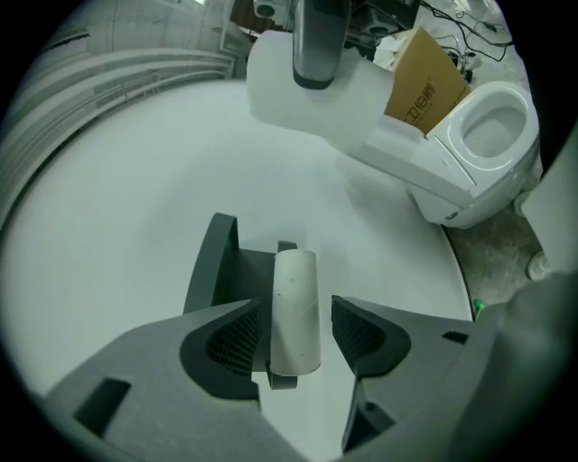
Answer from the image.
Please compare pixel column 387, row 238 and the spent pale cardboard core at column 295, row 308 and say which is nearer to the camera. spent pale cardboard core at column 295, row 308
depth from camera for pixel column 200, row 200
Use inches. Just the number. 9.1
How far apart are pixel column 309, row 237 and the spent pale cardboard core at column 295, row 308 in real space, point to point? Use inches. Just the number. 6.9
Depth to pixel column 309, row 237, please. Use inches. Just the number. 10.0
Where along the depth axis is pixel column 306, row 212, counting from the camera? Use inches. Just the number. 11.2
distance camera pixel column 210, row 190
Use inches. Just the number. 9.8
